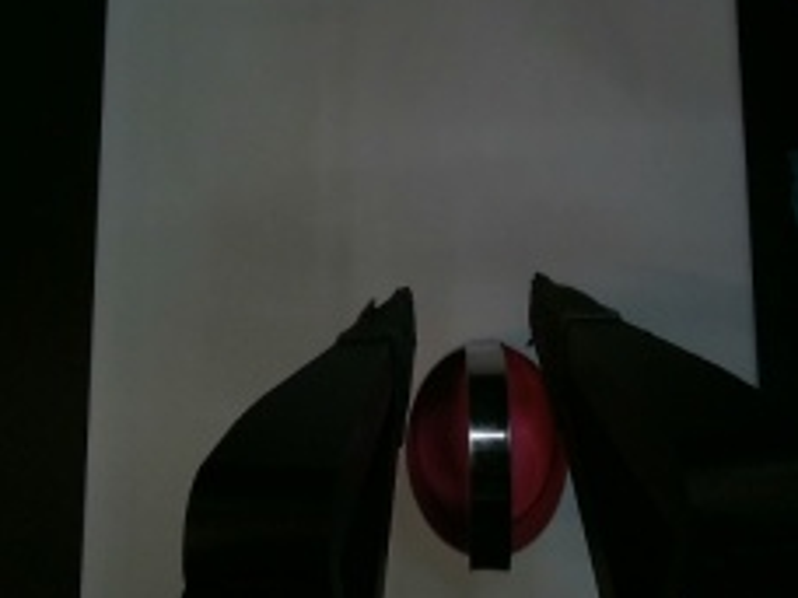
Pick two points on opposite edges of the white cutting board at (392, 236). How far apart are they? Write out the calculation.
True span ≈ 25.1 cm
Endpoints: (99, 236), (747, 236)
Span in pixels = 747 − 99 = 648 px
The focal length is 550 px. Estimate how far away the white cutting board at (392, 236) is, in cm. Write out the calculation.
Distance = focal length × true span ÷ span in pixels = 550 × 25.1 ÷ 648 = 21.3 cm
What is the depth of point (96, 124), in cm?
22.0
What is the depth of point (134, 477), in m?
0.205
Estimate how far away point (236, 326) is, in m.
0.209
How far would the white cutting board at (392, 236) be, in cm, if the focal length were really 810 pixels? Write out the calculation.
Distance = focal length × true span ÷ span in pixels = 810 × 25.1 ÷ 648 = 31.4 cm
